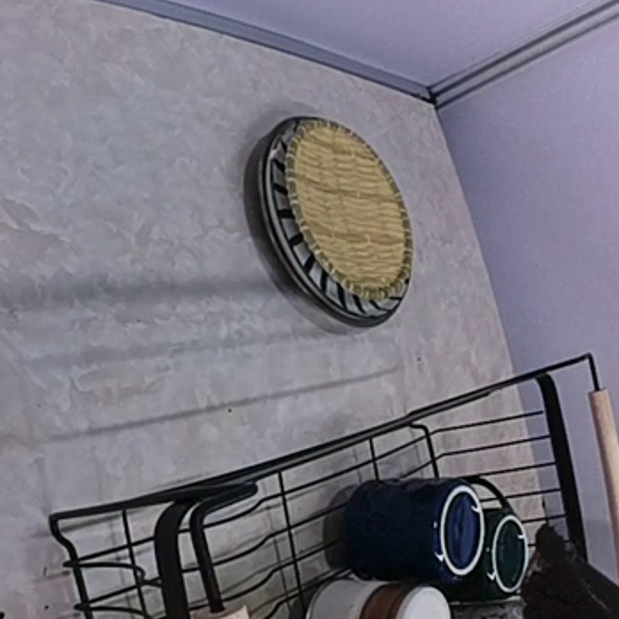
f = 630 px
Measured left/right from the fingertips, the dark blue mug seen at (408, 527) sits 4.7 in to the right.
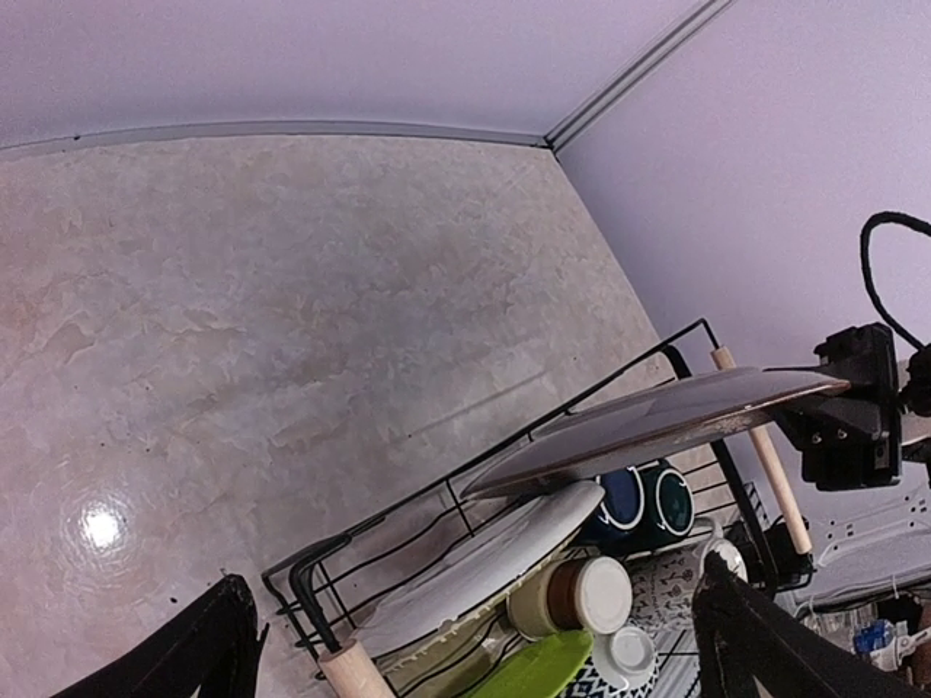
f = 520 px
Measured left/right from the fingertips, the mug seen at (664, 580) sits 7.2 in to the right.
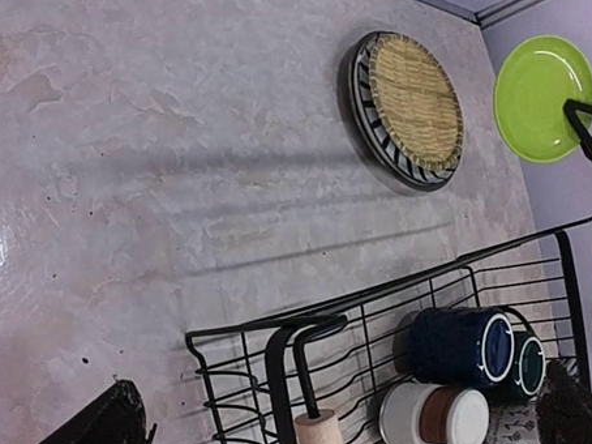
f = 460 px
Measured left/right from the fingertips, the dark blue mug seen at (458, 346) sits 4.7 in to the right.
